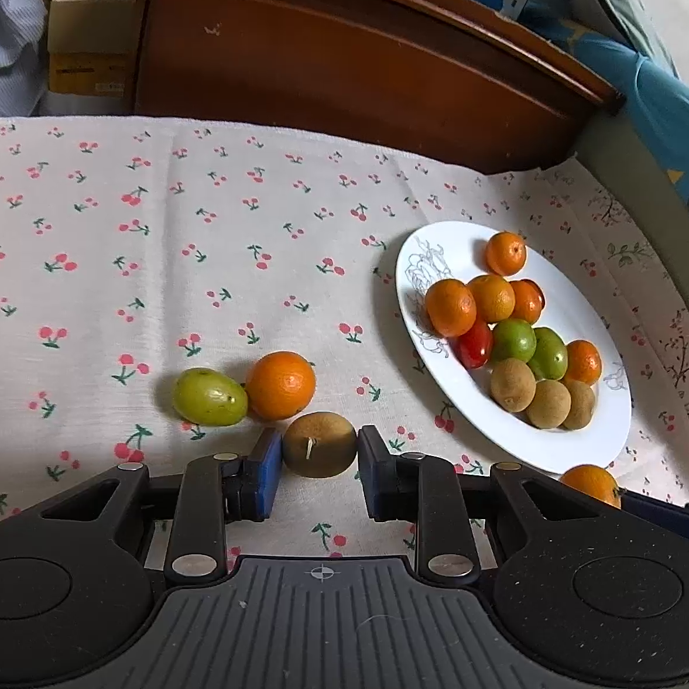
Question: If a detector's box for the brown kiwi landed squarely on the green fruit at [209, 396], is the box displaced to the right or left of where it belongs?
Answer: left

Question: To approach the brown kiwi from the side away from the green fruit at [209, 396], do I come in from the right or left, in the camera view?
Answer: right

